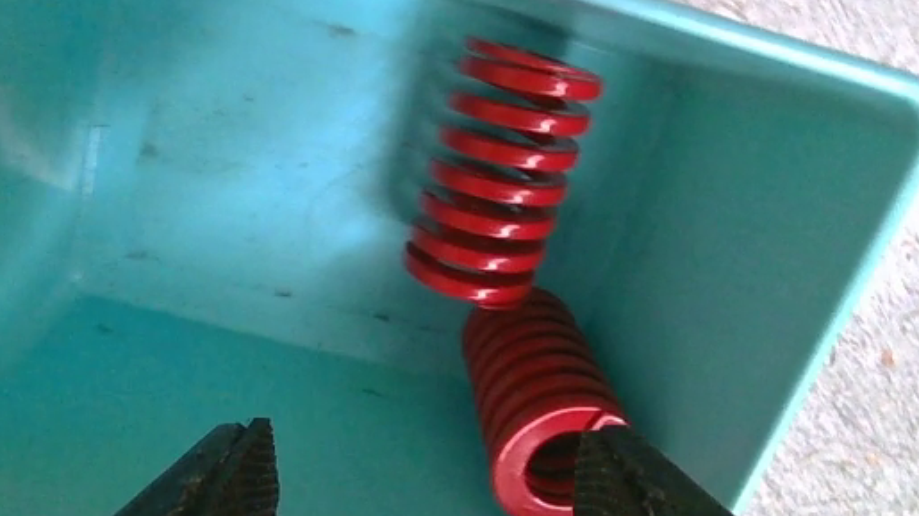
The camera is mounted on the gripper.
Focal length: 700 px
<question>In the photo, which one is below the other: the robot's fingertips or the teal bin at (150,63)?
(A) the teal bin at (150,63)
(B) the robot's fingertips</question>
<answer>(B) the robot's fingertips</answer>
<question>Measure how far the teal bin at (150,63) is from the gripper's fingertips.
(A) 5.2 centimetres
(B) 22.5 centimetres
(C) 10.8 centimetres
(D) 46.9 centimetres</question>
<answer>(C) 10.8 centimetres</answer>
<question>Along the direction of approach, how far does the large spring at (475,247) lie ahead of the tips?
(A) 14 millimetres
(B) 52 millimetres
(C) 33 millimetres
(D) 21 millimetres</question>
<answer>(B) 52 millimetres</answer>
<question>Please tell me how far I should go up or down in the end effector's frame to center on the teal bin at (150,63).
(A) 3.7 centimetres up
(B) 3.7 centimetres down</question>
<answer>(A) 3.7 centimetres up</answer>
